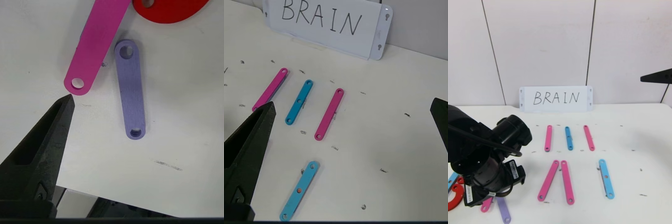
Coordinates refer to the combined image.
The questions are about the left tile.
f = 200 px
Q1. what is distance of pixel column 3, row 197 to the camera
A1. 6.9 centimeters

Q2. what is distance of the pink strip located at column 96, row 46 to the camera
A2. 13.9 centimeters

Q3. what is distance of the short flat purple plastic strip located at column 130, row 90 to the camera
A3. 16.0 centimeters

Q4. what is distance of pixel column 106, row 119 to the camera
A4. 18.2 centimeters

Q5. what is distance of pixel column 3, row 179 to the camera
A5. 7.4 centimeters

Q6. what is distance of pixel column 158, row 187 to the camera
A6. 22.5 centimeters

